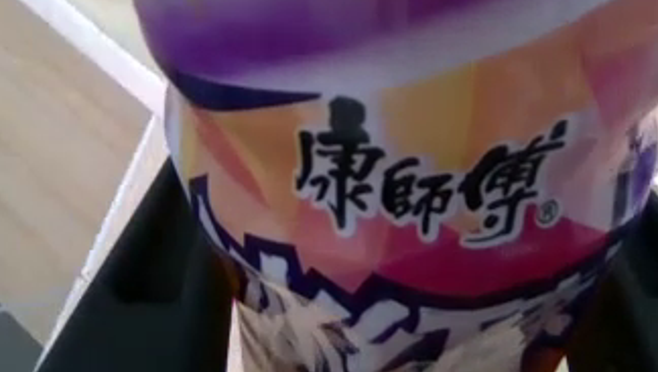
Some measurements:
<question>distance from camera to the point at (x=545, y=82)? [millimetres] Answer in JSON.</question>
<answer>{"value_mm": 62}</answer>
<question>What's the difference between how far the point at (x=21, y=27) is and how far the point at (x=265, y=13) is from the camera? [millimetres] Answer in JSON.</question>
<answer>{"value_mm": 1039}</answer>
<question>Give me the depth of the point at (x=423, y=342). [millimetres] Answer in JSON.</question>
<answer>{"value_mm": 81}</answer>
<question>The point at (x=510, y=200) is how far from the point at (x=265, y=13)? [millimetres] Answer in JSON.</question>
<answer>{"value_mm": 32}</answer>
<question>How far does the point at (x=423, y=342) sit from the point at (x=281, y=297)? [millimetres] Answer in JSON.</question>
<answer>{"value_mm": 18}</answer>
<question>What's the depth to the point at (x=510, y=200)? [millimetres] Answer in JSON.</question>
<answer>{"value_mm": 69}</answer>
